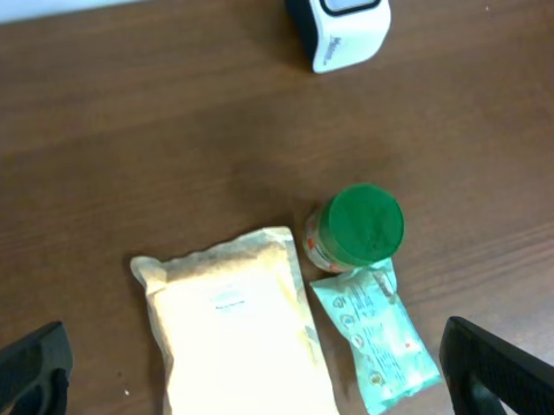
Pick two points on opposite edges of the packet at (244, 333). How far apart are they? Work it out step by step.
Physical span ≈ 13.3 cm
Edge pixels: (163, 352), (312, 318)
Span in the image = sqrt((312 - 163)^2 + (352 - 318)^2) = 153 px
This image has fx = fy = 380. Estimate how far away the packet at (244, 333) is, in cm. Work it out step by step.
Depth = focal length * physical span / span in the image = 380 * 13.3 / 153 = 33.0 cm
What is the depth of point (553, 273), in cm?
40.9
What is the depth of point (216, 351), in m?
0.315
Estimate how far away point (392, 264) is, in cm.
36.1
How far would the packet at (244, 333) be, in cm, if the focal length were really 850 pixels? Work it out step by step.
Depth = focal length * physical span / span in the image = 850 * 13.3 / 153 = 73.9 cm
